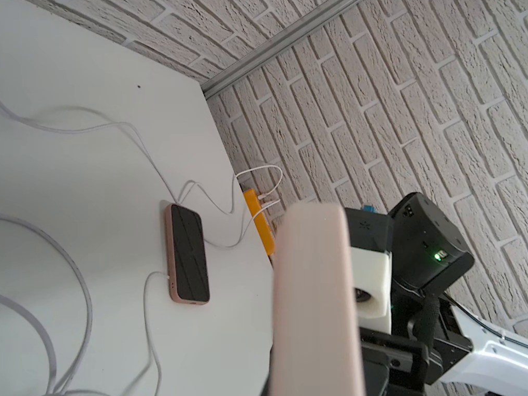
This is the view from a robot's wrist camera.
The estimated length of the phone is 0.144 m.
